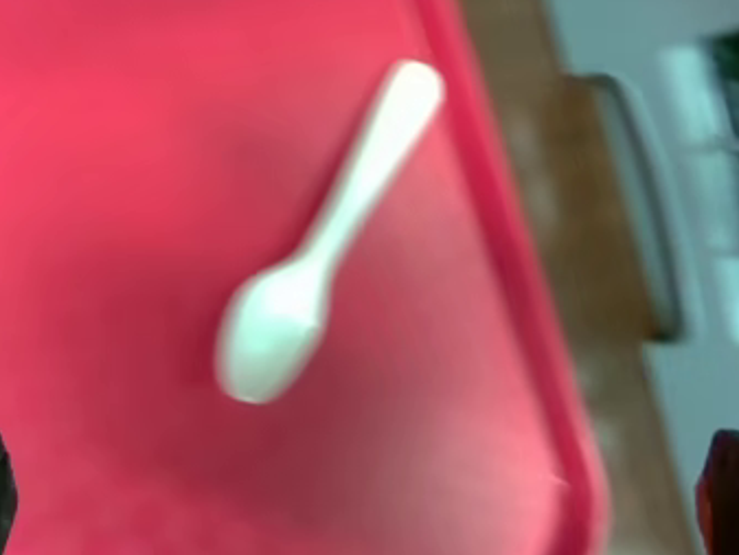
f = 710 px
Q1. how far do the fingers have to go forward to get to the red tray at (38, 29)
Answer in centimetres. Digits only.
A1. 16.4

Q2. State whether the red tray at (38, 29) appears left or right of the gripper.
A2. left

